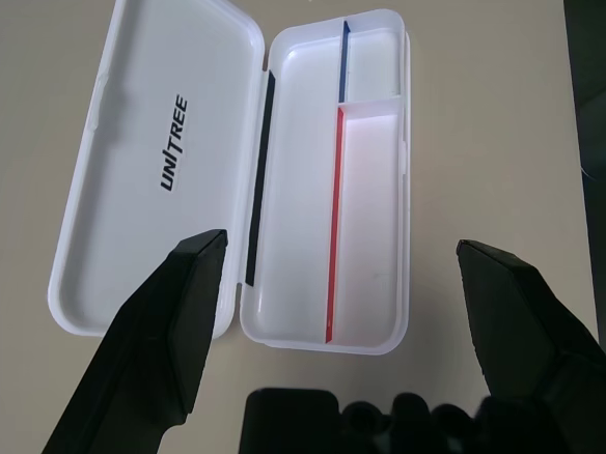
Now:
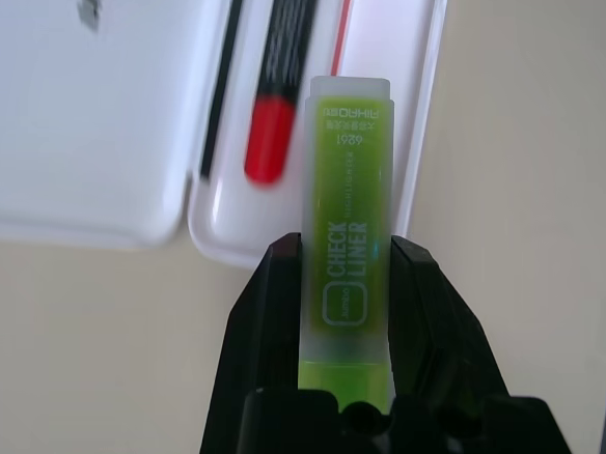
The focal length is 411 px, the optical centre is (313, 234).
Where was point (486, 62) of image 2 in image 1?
[446, 172]
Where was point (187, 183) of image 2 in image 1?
[237, 289]
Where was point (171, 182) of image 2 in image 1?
[225, 289]
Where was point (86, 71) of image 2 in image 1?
[165, 218]
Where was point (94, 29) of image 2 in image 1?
[171, 190]
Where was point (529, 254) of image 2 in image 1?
hidden
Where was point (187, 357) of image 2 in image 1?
hidden
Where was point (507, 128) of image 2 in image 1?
[471, 216]
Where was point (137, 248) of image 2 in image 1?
hidden
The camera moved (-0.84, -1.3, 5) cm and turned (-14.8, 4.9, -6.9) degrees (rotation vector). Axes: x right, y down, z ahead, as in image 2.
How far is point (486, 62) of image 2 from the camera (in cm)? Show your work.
In image 1: (446, 172)
Lens distortion: small
Without the rotation = (446, 172) rotated by (14.8, -4.9, 6.9) degrees = (429, 75)
Shift in x = 429 − 486 = -57 px
Pixels from centre = 429 − 313 = 116 px
Depth = (focal length × move right − pixels from centre × move ahead) ÷ shift = (411 × (-0.84) − 116 × 5) ÷ (-57) = (-345.24 − 580) ÷ (-57) = -925.24 ÷ (-57) = 16.2 cm
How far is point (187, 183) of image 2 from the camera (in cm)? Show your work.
In image 1: (237, 289)
Lens distortion: small
Without the rotation = (237, 289) rotated by (14.8, -4.9, 6.9) degrees = (200, 171)
Shift in x = 200 − 187 = 13 px
Pixels from centre = 200 − 313 = -113 px
Depth = (focal length × move right − pixels from centre × move ahead) ÷ shift = (411 × (-0.84) − (-113) × 5) ÷ 13 = (-345.24 − (-565)) ÷ 13 = 219.76 ÷ 13 = 16.9 cm
